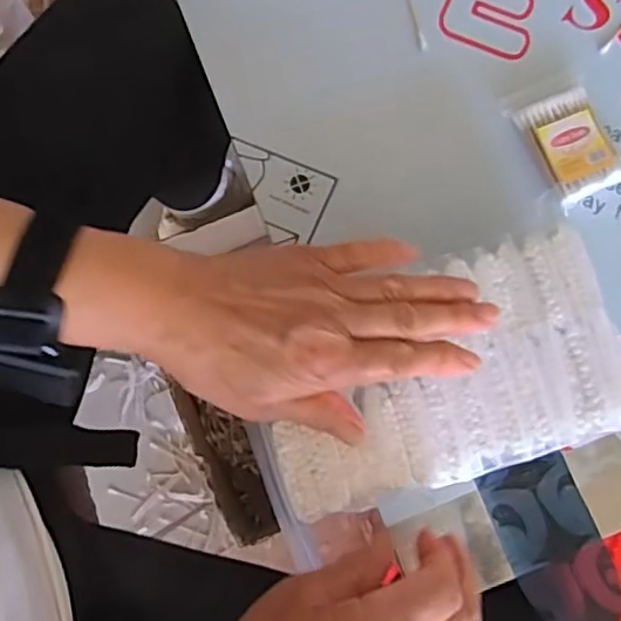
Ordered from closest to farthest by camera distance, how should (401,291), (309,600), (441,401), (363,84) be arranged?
(309,600), (401,291), (441,401), (363,84)

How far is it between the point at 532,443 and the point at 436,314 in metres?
0.10

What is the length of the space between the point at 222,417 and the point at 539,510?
0.48 meters

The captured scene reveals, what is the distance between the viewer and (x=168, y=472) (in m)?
0.87

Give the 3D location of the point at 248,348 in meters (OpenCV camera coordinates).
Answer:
(-0.029, 0.018, 0.316)

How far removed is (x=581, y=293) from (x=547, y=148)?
125mm

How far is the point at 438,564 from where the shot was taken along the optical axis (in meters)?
0.32

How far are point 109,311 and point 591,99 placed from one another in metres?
0.37

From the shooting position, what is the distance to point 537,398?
375mm

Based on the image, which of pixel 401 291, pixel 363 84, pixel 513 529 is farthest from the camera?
pixel 363 84

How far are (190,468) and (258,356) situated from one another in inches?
23.61

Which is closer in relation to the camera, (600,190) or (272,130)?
(600,190)

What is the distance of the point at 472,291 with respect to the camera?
34.8 cm

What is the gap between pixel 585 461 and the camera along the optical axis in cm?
44.1

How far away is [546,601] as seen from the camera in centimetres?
44.6

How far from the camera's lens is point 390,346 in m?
0.33

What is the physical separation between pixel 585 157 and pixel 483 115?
3.01 inches

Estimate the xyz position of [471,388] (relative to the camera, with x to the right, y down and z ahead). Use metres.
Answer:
(0.090, 0.043, 0.377)

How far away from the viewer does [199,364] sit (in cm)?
31.7

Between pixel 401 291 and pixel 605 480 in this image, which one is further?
pixel 605 480

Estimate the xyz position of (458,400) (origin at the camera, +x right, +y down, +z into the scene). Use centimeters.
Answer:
(8.3, 5.0, 37.6)

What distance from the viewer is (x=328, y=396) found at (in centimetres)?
33.6

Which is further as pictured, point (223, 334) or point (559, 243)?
point (559, 243)
